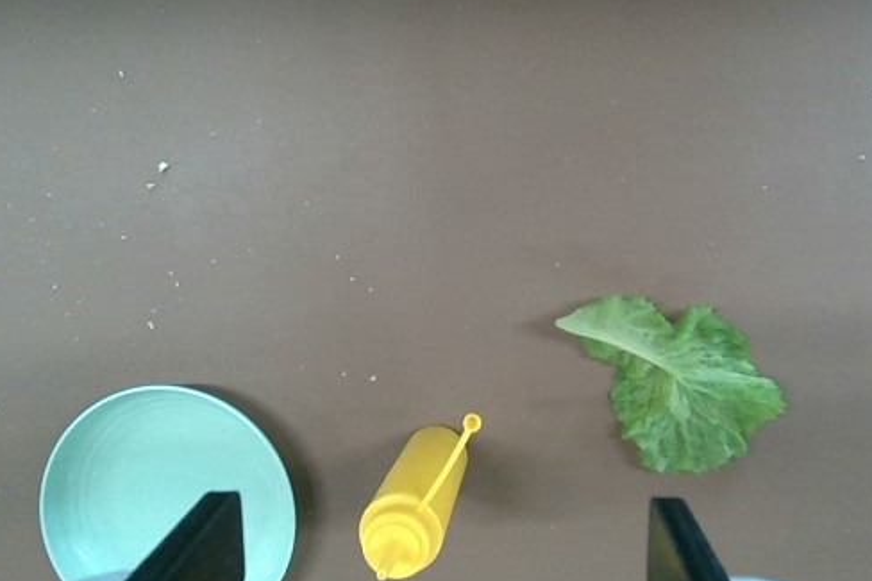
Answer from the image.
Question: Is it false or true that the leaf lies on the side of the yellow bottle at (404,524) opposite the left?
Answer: true

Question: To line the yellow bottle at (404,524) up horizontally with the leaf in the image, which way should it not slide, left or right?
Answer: left

